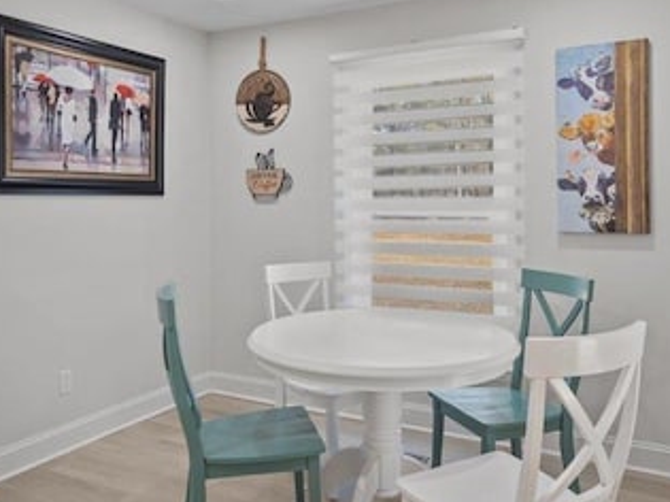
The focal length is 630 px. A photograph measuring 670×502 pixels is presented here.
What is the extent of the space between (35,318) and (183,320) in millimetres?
1099

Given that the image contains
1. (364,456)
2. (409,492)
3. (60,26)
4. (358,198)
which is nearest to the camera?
(409,492)

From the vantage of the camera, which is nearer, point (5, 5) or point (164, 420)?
point (5, 5)

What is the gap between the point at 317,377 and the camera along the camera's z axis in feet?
6.80

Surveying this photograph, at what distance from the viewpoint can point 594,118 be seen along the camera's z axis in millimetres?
3037

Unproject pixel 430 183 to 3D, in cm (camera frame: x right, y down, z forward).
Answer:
(53, -38, 349)

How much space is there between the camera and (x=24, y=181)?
3.00 m

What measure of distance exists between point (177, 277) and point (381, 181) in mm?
1443

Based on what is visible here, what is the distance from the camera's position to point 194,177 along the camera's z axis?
4114 mm

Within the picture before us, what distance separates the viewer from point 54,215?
3191mm

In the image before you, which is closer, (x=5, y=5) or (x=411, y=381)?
(x=411, y=381)

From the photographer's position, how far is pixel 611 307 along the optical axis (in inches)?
123

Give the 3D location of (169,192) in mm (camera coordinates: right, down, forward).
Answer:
(-1042, -377, 3903)

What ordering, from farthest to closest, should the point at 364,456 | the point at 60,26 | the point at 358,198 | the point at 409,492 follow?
the point at 358,198 → the point at 60,26 → the point at 364,456 → the point at 409,492

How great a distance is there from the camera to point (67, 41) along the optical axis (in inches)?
123

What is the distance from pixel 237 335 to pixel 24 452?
1.46 metres

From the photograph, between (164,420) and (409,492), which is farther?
(164,420)

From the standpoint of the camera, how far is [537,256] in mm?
3265

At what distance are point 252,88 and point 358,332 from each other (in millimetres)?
2089

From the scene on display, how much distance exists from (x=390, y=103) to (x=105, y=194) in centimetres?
169

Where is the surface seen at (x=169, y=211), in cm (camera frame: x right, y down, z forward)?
(-104, -26, 391)

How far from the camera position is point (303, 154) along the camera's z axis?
3883 mm

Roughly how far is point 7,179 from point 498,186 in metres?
2.44
